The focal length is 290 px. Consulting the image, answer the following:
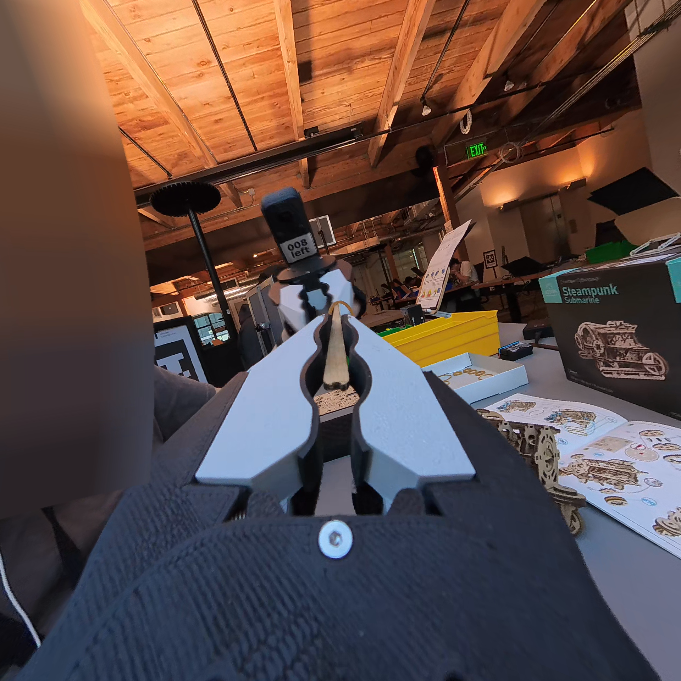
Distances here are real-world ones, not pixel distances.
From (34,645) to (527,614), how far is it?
0.36 meters

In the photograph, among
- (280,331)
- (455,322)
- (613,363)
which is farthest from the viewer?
(280,331)

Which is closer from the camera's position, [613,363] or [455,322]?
[613,363]

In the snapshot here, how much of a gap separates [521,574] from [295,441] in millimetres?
50

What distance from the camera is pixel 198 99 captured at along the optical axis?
2.96 metres

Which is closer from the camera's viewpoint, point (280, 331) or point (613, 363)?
point (613, 363)

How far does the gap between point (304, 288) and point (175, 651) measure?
278mm

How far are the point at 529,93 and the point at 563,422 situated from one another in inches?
234.21

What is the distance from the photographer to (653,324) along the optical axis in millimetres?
292

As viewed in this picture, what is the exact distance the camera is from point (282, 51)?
8.221 feet

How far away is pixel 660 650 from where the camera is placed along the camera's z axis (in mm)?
150

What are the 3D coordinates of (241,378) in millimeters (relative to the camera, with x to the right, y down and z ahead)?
(-32, 12, 93)

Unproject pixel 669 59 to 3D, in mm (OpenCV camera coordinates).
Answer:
(3753, -3210, 3263)

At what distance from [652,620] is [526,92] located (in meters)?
6.09

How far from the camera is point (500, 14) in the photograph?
3.07m

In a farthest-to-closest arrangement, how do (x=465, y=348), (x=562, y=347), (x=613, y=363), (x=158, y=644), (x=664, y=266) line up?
(x=465, y=348) > (x=562, y=347) > (x=613, y=363) > (x=664, y=266) > (x=158, y=644)

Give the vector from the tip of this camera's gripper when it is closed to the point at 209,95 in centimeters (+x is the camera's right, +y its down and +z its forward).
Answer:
(-135.4, -251.9, 280.1)

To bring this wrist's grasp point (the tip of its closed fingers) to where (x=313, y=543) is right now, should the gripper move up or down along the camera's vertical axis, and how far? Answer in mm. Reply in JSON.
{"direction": "down", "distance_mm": 49}

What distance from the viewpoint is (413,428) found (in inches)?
2.96

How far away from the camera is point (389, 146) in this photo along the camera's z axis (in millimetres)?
4918

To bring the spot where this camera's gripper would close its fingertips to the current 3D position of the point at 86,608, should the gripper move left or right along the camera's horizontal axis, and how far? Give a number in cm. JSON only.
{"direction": "left", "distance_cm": 3.9}

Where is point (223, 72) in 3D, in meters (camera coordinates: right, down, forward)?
(-1.079, -2.481, 2.645)

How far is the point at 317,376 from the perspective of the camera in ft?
0.34

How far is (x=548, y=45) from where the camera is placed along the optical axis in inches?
146.75

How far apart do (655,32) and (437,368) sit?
5.51 m

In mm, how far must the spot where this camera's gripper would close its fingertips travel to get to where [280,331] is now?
881
